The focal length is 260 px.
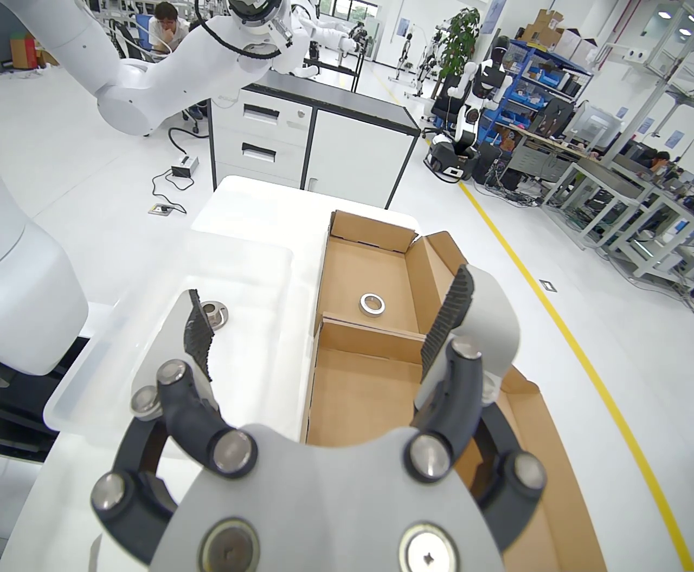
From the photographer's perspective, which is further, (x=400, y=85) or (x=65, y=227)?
(x=400, y=85)

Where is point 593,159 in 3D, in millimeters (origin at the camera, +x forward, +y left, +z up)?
(3212, -3483, 1562)

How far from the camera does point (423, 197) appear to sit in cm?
282.6

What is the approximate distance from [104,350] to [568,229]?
14.445 ft

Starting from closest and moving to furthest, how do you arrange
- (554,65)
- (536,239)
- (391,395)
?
(391,395)
(536,239)
(554,65)

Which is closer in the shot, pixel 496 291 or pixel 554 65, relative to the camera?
pixel 496 291

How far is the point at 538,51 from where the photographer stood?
354.6cm

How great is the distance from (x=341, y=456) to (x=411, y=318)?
493mm

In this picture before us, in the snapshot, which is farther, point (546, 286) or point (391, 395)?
point (546, 286)

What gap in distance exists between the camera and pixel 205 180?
2164mm

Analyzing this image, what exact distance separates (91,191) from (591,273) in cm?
445.2

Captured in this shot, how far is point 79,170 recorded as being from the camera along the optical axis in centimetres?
192.0

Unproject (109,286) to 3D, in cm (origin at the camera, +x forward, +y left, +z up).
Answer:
(130.7, 115.0, -5.6)

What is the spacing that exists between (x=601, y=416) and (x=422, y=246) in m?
1.73

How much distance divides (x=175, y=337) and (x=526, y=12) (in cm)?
620.8

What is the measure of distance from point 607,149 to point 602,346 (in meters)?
3.46

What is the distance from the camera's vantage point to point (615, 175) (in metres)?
2.96

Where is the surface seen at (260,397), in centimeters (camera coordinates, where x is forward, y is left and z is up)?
(35.7, 10.3, -16.7)

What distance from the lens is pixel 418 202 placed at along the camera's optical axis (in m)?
2.73

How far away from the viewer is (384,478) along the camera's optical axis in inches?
2.11

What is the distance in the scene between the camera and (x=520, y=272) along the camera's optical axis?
2198mm

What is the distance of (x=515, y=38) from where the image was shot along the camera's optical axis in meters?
3.79

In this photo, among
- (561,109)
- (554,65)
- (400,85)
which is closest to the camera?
(561,109)
